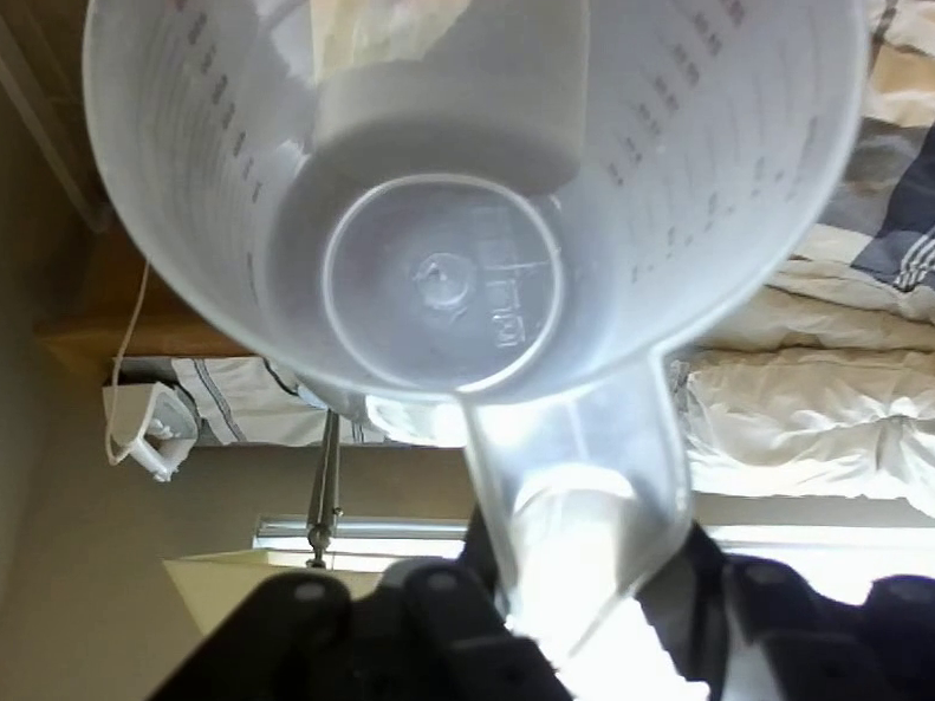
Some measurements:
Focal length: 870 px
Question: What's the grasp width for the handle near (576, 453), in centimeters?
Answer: 3.4 cm or so.

